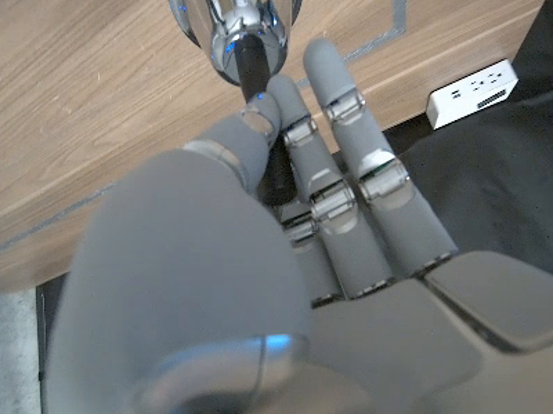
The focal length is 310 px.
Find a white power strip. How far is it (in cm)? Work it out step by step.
Pixel: (484, 87)
Edge pixels: (463, 78), (477, 109)
Size in the image = √((477 - 463)² + (109 - 78)²) = 34 px
Real size ≈ 6.4 cm
Distance from the camera = focal length · real size / size in the image = 310 · 6.4 / 34 = 58.4 cm
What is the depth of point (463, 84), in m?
0.587
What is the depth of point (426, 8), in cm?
41.7
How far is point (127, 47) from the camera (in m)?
0.348
